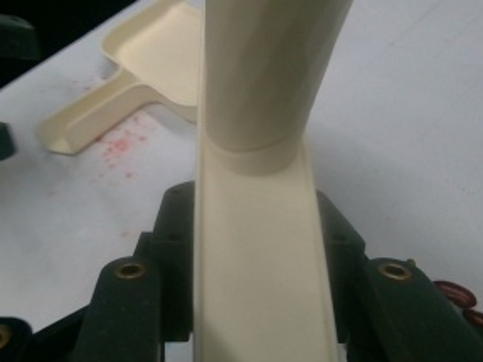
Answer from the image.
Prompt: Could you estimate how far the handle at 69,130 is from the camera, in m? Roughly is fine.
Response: About 0.26 meters

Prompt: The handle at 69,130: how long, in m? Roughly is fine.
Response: About 0.08 meters

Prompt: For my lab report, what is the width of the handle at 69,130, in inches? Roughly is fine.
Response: About 1 inch

